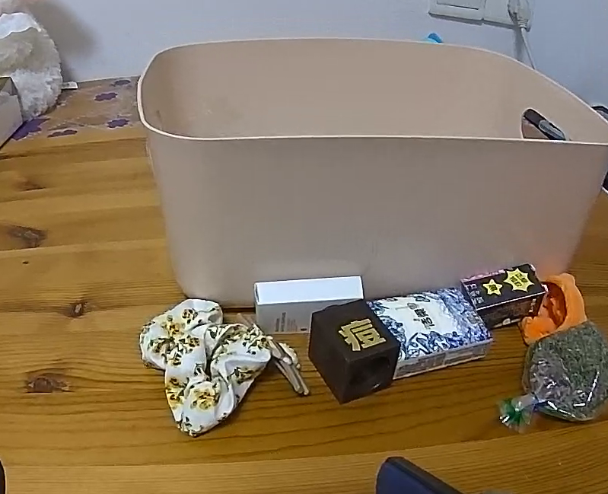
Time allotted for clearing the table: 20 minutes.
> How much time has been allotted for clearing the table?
The time allotted for clearing the table is 20 minutes.
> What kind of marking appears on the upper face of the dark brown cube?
A gold-coloured Chinese character
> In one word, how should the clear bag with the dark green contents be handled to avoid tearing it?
Gently
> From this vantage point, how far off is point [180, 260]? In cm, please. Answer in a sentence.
Point [180, 260] sits 31.3cm from the camera.
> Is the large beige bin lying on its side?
No, it is upright.
